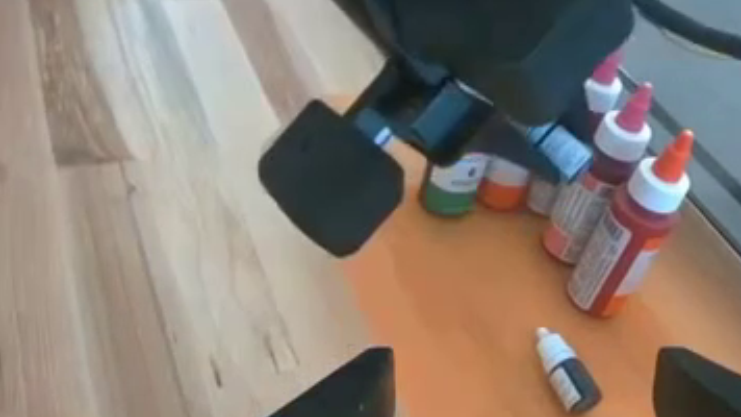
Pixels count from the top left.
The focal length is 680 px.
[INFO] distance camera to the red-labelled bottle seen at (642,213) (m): 0.34
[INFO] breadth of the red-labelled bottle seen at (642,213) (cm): 3
